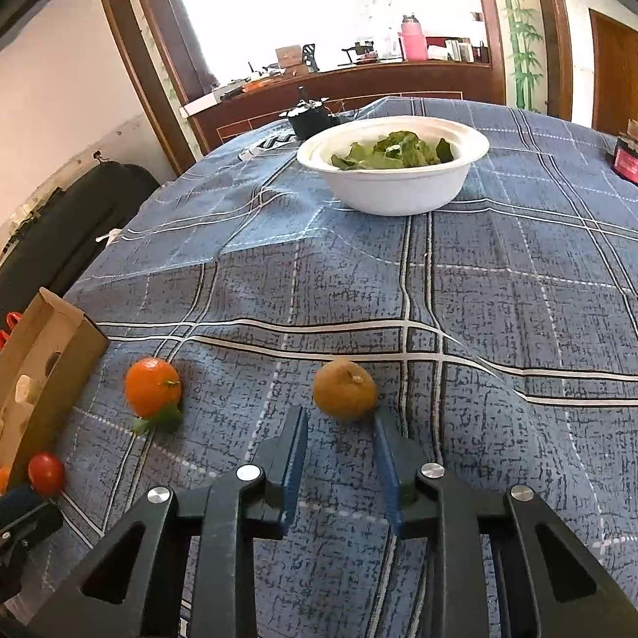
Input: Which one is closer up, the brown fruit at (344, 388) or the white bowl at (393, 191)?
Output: The brown fruit
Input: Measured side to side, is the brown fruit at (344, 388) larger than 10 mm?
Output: Yes
